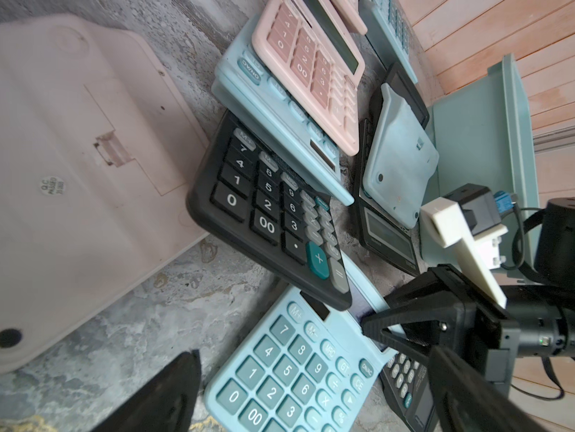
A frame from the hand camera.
Tell me how to nudge the arm so it's aiming right at the calculator at x=296, y=373. Answer in centimetres. 1.3cm left; 9.0cm down
From the tips of the fingers, how far forward along the approach axis is the calculator at x=296, y=373, in centimetres? 5.2cm
